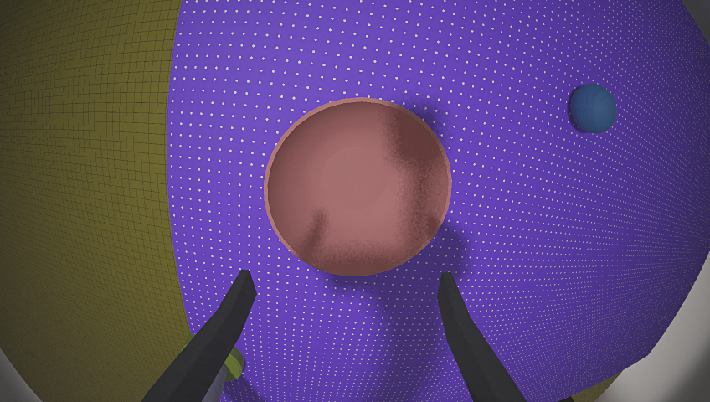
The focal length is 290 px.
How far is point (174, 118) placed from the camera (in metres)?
0.225

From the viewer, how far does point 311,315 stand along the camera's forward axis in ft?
1.046

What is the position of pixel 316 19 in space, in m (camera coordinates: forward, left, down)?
(0.208, 0.033, -0.152)

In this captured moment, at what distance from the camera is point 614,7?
0.205 meters

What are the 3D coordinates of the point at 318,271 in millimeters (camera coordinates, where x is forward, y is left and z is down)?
(297, 38, 75)

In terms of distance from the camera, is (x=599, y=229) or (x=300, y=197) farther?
(x=599, y=229)

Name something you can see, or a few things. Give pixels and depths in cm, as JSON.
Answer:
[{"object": "bowl", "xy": [357, 187], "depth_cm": 26.2}, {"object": "ball", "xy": [594, 108], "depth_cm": 20.9}]

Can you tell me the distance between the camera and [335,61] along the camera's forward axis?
0.733 feet

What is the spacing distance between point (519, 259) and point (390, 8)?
1.044ft

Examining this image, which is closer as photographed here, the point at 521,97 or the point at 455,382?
the point at 521,97

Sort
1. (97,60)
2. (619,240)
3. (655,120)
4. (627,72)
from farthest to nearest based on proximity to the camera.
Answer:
(97,60)
(619,240)
(655,120)
(627,72)

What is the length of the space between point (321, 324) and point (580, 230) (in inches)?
14.73

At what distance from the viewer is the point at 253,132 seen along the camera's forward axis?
0.783 feet

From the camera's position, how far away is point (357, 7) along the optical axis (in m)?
0.207

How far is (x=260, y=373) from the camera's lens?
35.6 cm

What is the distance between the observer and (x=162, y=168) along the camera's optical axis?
2.967 ft

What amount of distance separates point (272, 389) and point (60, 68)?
4.774 ft

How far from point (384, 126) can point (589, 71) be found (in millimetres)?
271
